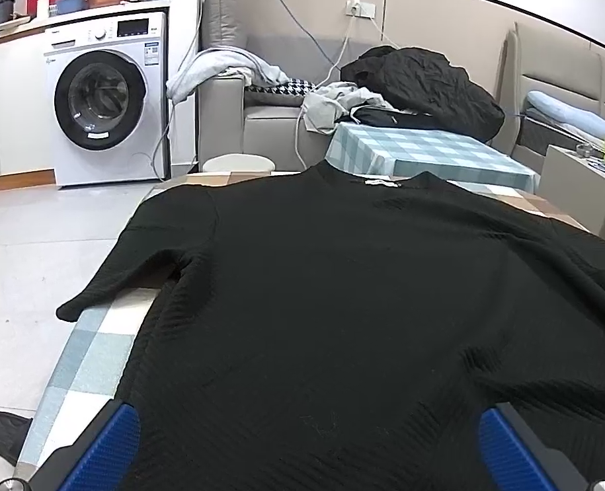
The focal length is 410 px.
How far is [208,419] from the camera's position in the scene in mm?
287

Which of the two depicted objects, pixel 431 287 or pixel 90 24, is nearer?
pixel 431 287

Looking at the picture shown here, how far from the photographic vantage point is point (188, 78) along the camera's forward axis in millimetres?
1965

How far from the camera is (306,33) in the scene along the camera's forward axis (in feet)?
7.990

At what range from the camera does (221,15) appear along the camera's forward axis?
79.37 inches

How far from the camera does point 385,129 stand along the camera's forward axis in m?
1.912

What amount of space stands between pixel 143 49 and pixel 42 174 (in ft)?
3.477

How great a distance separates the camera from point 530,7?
2355 millimetres

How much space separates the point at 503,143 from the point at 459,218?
7.827 feet

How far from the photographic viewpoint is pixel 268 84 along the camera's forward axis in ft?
7.007

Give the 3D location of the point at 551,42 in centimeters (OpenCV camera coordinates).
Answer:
(184.9, -159.7, 238.5)

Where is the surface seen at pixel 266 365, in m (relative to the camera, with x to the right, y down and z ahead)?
(-0.032, 0.106, 0.352)

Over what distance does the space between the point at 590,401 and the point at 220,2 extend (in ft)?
7.930

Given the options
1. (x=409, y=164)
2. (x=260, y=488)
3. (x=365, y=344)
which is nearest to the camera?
(x=260, y=488)

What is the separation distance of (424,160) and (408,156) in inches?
2.48

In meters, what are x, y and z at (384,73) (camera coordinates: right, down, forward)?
(0.431, -0.932, 2.029)

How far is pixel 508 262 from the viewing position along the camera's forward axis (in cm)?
56.7

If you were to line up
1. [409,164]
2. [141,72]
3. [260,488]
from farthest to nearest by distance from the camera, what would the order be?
[141,72] → [409,164] → [260,488]

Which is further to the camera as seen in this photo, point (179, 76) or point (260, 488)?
point (179, 76)

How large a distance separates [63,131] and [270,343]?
2311mm

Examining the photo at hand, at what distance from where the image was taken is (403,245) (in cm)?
59.1

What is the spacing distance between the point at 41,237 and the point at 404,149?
1.720 metres

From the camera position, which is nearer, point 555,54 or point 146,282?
point 146,282
